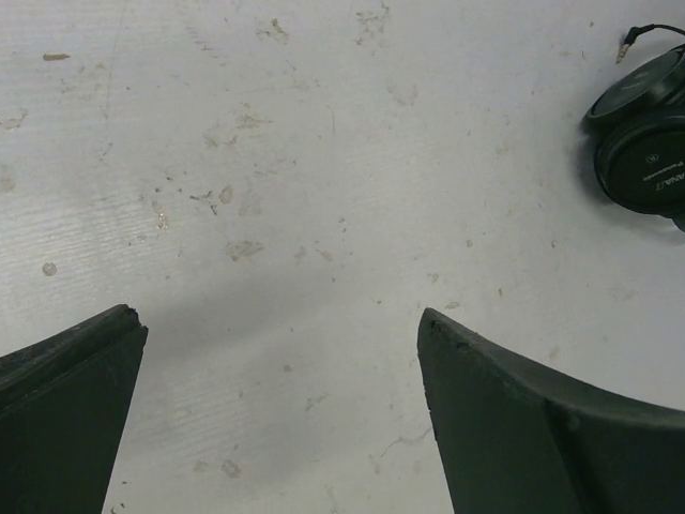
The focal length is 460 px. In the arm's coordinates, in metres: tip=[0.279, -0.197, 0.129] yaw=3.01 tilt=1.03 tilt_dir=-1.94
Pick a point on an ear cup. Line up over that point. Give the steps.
Ear cup: pixel (661, 155)
Going straight down, the gripper lands at: (211, 312)
Error right in the image ≈ 0.283 m
Error up in the image ≈ 0.103 m
Image right, in the arm's axes = (cos(yaw), sin(yaw)) = (cos(3.01), sin(3.01)) = (-0.991, 0.131)
Image up, in the arm's axes = (-sin(yaw), cos(yaw)) = (-0.131, -0.991)
Move = error right × image right + error up × image up = 0.283 × (-0.991, 0.131) + 0.103 × (-0.131, -0.991) = (-0.294, -0.065) m
New position = tip + move = (0.279, -0.197) + (-0.294, -0.065) = (-0.015, -0.262) m
Length of the move = √((-0.294)² + (-0.065)²) = 0.301 m
Lined up before moving (within 0.02 m)? 0.301 ≥ 0.02, so no
